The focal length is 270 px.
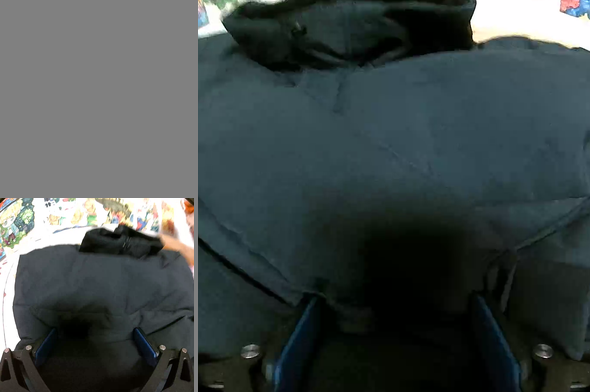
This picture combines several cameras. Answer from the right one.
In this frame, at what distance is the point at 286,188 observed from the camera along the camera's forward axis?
0.424ft

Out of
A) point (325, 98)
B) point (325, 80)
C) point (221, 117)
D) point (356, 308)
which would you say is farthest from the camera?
point (325, 80)

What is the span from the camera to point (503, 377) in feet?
0.199

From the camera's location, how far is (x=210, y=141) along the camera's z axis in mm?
151

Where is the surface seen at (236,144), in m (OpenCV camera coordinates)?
(-0.100, -0.036, 0.148)

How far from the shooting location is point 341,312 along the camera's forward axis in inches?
4.13

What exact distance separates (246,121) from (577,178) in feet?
0.672

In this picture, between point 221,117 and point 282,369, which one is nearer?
point 282,369

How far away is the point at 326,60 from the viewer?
0.229 metres

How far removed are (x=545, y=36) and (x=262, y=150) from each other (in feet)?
1.828

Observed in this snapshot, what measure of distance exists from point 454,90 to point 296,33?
167 millimetres

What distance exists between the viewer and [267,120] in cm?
15.5

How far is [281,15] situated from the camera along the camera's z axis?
0.197 metres

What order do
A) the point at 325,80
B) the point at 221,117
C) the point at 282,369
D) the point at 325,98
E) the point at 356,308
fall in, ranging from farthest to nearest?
the point at 325,80 > the point at 325,98 > the point at 221,117 > the point at 356,308 > the point at 282,369

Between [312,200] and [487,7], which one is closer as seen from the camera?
[312,200]

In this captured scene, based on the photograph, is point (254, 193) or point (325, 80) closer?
point (254, 193)

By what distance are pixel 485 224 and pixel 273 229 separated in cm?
10.1

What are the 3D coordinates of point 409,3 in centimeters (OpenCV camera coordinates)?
(1.2, -16.1, 17.9)

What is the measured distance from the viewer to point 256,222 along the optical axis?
0.123 m

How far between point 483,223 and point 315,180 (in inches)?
3.27

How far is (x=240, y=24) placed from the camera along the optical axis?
0.194 metres

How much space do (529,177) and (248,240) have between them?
0.147 metres

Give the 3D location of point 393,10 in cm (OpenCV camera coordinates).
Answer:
(0.0, -15.6, 18.3)
